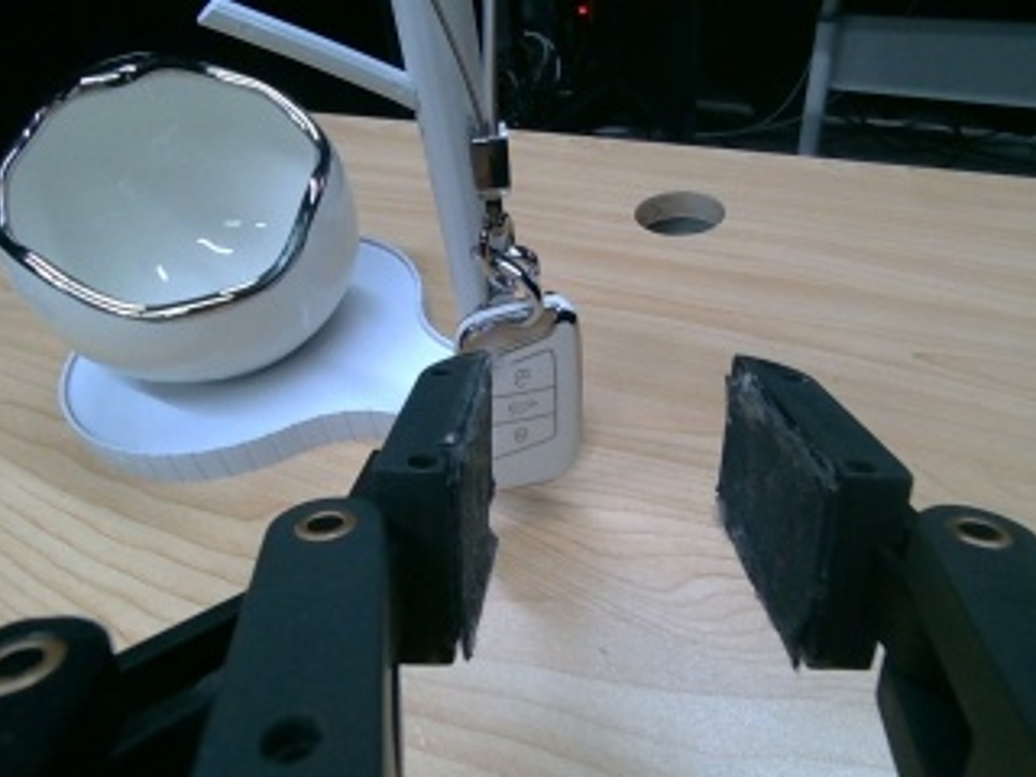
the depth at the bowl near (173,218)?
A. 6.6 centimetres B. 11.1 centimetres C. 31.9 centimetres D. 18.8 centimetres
C. 31.9 centimetres
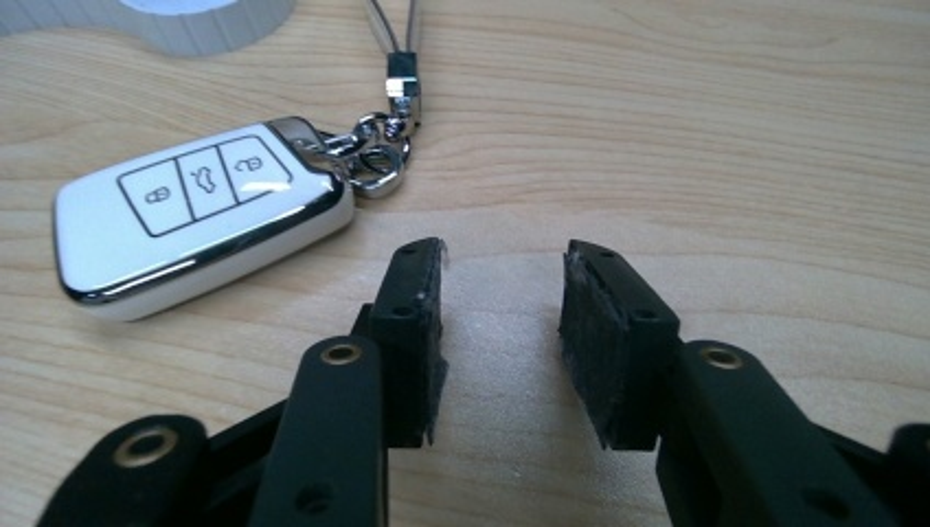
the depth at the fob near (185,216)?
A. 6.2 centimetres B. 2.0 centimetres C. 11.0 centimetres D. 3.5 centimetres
C. 11.0 centimetres
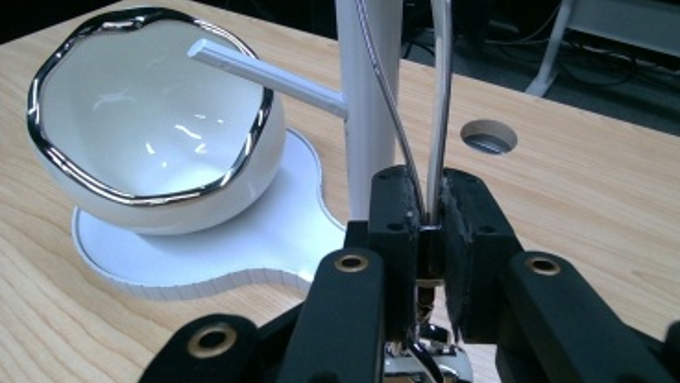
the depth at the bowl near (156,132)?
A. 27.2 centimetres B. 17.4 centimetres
A. 27.2 centimetres
